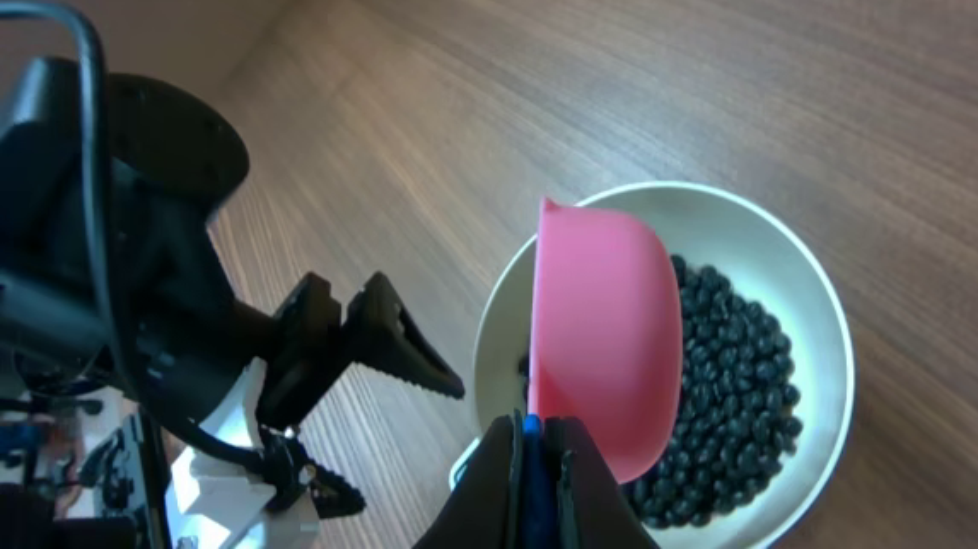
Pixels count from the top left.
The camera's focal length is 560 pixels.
does the gripper's pointing line pass within 4 cm of the pink scoop at [605, 311] -> Yep.
Quick check: fingertips to the pink scoop at [605, 311], along the approach axis, how far? -> About 3.1 cm.
